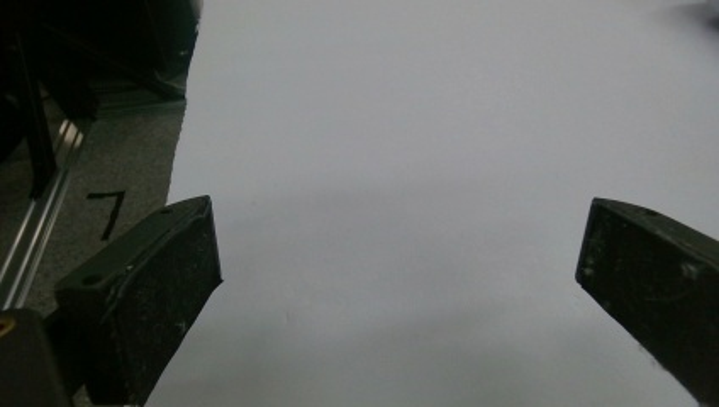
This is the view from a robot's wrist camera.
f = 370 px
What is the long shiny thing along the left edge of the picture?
It is a silvery metal rail or strip running beside the speckled grey floor.
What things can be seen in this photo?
Two black gripper fingers, a plain white surface, a grey floor with a dark mark on it, and a shiny metal rail.
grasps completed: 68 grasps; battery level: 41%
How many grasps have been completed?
68 grasps
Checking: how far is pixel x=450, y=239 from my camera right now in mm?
Somewhere near 170 mm.
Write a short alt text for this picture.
An open robot gripper hovers over an empty white surface, with part of the floor showing at the left.
